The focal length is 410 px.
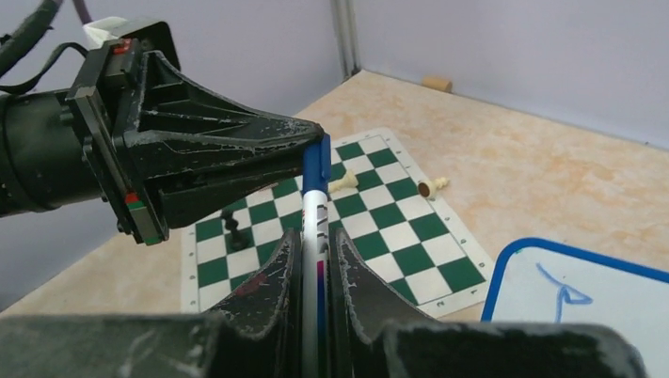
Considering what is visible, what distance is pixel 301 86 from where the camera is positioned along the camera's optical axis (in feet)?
2.610

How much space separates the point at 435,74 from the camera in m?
0.735

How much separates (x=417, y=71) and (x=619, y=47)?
32.5 centimetres

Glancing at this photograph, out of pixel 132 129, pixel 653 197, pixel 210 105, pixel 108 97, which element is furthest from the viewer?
pixel 653 197

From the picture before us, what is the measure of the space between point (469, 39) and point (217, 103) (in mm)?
558

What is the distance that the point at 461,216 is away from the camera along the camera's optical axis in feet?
1.613

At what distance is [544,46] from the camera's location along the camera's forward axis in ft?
1.895

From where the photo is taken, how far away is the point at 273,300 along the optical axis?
0.082 meters

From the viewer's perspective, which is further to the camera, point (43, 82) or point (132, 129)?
point (43, 82)

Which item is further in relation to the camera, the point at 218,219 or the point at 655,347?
the point at 218,219

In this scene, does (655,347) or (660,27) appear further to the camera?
(660,27)

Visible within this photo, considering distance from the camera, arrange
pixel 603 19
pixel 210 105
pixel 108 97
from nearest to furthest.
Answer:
pixel 108 97 < pixel 210 105 < pixel 603 19

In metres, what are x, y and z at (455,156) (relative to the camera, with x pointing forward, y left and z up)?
(0.577, -0.172, 0.046)

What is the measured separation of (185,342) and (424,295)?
0.411 m

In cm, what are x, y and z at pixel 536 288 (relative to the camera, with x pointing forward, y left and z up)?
(23.6, -11.7, -5.7)

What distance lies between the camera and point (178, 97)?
0.212 m

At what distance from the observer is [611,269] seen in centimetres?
21.9

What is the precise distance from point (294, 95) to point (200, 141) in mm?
642

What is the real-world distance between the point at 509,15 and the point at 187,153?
0.573 meters

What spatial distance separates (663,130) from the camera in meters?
0.534

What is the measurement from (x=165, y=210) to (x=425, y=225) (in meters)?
0.357

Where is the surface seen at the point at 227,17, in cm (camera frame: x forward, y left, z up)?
(62.6, 16.7, 26.8)

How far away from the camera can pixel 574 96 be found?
58.9cm
